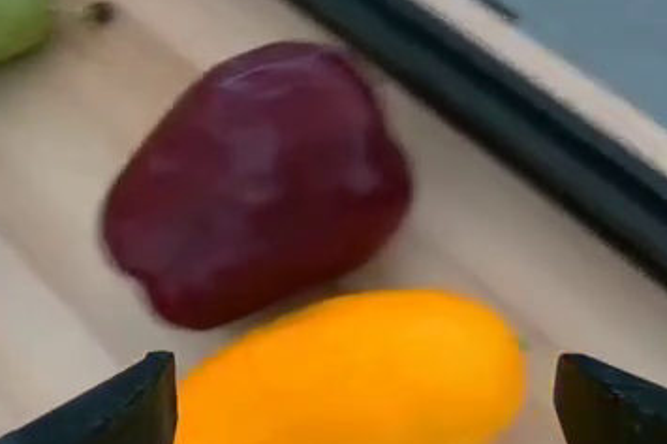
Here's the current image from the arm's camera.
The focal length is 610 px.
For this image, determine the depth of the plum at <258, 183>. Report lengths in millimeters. 142mm
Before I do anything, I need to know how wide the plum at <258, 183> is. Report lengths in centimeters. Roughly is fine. 8cm
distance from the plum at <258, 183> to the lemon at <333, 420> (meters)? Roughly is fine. 0.06m
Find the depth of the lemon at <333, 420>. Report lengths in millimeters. 133mm
